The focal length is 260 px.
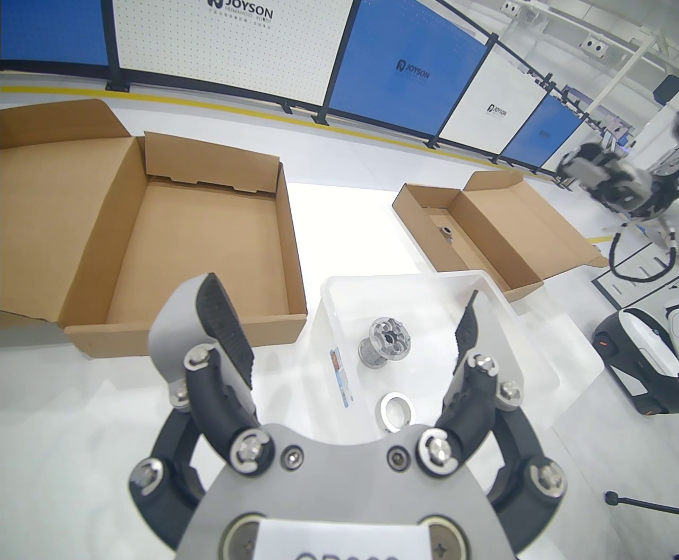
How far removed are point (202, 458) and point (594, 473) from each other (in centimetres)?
174.7

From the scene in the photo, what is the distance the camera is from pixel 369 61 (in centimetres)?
179.1

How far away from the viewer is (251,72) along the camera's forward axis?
165.3 cm

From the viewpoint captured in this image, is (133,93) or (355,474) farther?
(133,93)

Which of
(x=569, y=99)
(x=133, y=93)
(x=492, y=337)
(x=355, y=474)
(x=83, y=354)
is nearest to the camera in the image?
(x=355, y=474)

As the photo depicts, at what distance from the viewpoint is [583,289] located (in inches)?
77.55

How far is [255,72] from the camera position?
1666 millimetres

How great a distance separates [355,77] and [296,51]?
478 millimetres

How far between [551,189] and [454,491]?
4.651 m

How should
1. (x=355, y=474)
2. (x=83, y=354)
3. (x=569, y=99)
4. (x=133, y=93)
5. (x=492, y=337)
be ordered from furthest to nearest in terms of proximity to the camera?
(x=569, y=99) → (x=133, y=93) → (x=83, y=354) → (x=492, y=337) → (x=355, y=474)

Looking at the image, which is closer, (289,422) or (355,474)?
(355,474)

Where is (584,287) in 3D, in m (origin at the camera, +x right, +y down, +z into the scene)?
(2.082, 0.049, 1.998)

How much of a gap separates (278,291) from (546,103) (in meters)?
3.848

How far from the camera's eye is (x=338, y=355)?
0.263 meters

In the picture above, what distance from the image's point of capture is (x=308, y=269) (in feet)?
1.386

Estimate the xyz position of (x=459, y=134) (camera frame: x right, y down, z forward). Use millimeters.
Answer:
(1313, -1555, 2618)

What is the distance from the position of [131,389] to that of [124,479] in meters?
0.081

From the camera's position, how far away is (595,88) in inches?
115.01

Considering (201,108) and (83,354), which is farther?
(201,108)

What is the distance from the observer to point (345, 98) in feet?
6.493

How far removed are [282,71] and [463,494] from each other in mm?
2275

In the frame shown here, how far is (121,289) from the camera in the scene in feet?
0.997

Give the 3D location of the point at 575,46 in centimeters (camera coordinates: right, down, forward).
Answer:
(273.7, -267.9, 246.7)
